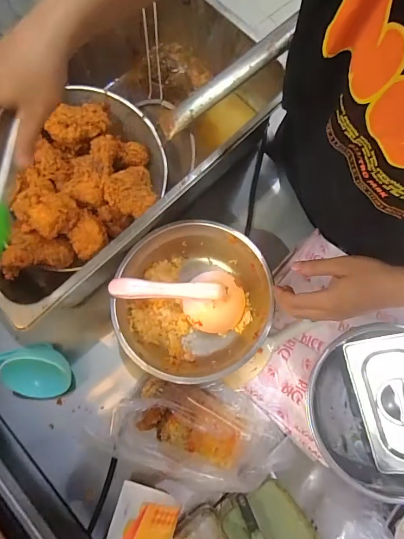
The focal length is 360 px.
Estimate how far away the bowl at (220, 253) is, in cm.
54.7
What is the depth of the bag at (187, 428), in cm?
50.2
